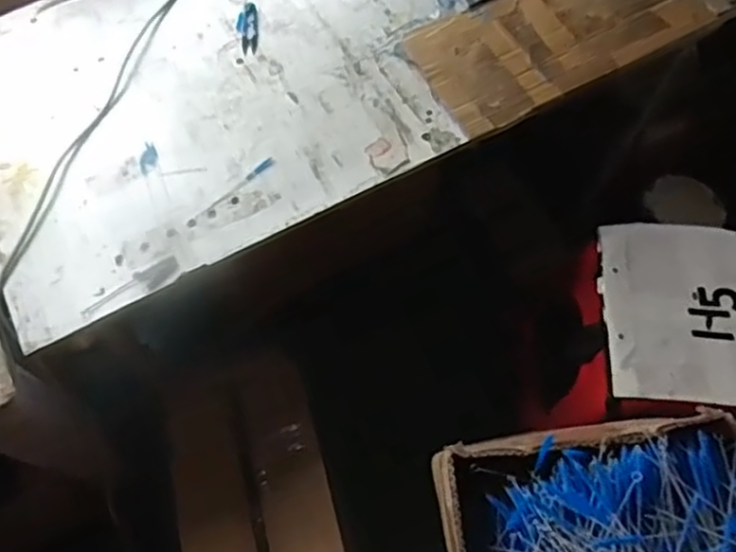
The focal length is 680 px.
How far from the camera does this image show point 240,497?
3.872ft

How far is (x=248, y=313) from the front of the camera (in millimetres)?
1217

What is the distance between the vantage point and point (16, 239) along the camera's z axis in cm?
92.3

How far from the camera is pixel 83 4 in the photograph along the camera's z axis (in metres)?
1.12

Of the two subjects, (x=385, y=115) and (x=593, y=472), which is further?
(x=385, y=115)

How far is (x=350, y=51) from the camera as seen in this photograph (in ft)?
3.50

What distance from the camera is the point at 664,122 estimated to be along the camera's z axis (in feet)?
4.81

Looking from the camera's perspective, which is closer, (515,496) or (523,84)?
(515,496)

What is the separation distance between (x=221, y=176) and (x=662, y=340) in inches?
28.01

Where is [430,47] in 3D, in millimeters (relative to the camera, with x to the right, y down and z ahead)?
(97, -365, 1072)

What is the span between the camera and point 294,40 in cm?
107.6

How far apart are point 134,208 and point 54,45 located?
0.37 metres

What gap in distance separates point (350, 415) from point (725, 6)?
3.036 feet

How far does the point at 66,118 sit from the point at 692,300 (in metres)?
1.03

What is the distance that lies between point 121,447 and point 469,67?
0.82m

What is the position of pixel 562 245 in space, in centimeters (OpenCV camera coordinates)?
(47.1, -7.7, 170.8)

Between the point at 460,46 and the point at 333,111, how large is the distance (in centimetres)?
23.7

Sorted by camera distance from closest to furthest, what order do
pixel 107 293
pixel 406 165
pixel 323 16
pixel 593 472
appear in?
pixel 593 472 → pixel 107 293 → pixel 406 165 → pixel 323 16

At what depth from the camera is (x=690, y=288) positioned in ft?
3.74

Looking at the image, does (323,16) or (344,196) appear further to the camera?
(323,16)

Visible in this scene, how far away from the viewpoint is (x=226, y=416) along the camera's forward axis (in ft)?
3.94

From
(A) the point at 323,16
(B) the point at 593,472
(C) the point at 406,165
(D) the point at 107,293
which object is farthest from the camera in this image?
(A) the point at 323,16

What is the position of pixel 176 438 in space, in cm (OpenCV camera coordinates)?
(-32.8, 27.6, 114.7)
